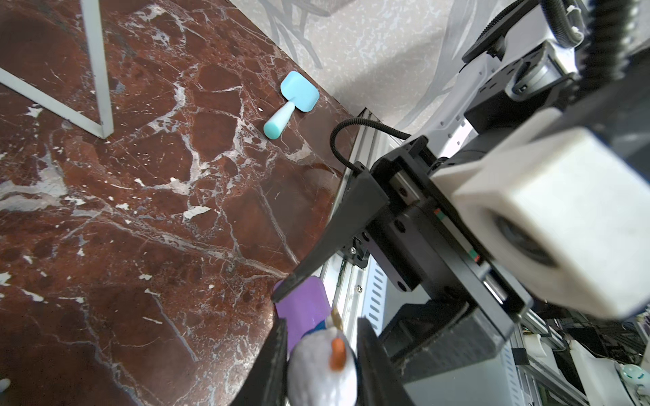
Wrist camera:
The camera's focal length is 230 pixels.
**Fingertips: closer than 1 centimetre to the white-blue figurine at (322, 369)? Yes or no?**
no

